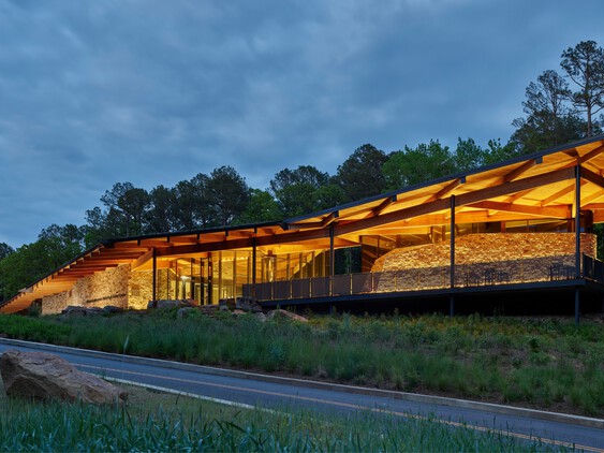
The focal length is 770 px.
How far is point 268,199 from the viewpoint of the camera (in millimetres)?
71443

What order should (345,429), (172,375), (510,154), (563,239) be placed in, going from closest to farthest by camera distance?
(345,429), (172,375), (563,239), (510,154)

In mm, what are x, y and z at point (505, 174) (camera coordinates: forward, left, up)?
(28888, -7700, 1967)

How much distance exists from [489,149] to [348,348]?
53110mm

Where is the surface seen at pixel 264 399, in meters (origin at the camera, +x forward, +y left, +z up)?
(12.92, 0.62, -2.88)

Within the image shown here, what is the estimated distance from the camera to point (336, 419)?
9015 mm

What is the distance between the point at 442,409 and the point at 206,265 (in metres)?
31.5

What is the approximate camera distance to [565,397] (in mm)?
14054

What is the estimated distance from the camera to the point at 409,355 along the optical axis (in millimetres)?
17273

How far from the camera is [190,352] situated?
20.0m

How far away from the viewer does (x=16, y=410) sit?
9.50m

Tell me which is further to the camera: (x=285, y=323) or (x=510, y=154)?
(x=510, y=154)

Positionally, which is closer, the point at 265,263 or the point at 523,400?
the point at 523,400

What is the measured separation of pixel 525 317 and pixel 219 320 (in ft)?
36.7

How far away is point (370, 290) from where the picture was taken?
3242cm

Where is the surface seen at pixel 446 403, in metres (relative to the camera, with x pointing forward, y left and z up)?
(14.18, -2.67, -3.26)

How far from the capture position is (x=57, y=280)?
49777mm

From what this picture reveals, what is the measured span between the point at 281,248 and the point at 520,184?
15616mm

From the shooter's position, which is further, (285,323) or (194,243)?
(194,243)

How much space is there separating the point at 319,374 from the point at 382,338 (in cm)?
409

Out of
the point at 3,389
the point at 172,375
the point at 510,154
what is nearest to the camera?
the point at 3,389

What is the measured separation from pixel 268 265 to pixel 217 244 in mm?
3016

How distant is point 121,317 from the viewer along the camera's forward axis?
96.4ft
